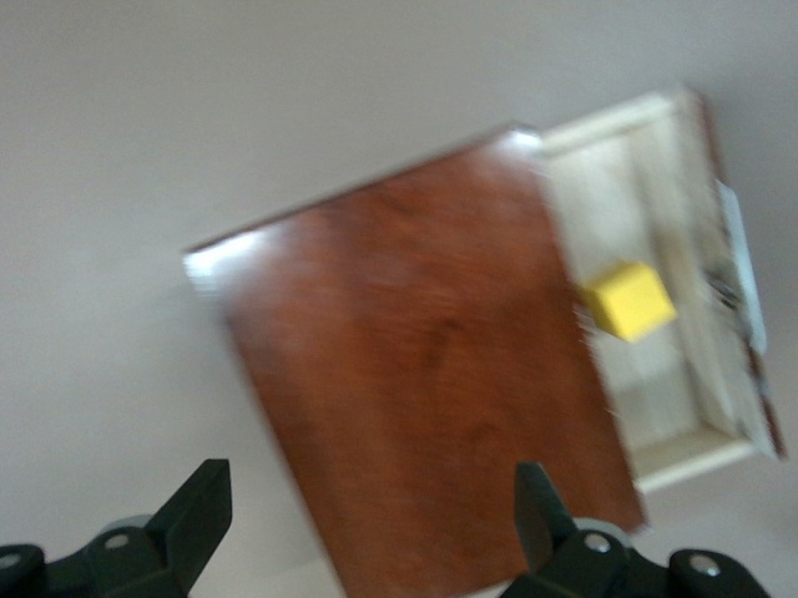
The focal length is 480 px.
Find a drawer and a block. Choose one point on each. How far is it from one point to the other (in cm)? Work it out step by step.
Drawer: pixel (648, 224), depth ≈ 46.1 cm
Block: pixel (630, 302), depth ≈ 43.2 cm
Gap in the image plane ≈ 8.1 cm
Depth gap = 46.1 - 43.2 = 2.9 cm
Distance = sqrt(gap in the image plane^2 + depth gap^2) = sqrt(8.1^2 + 2.9^2) = 8.6 cm
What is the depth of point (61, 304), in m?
0.568
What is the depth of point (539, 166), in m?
0.348
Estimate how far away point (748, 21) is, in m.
0.542
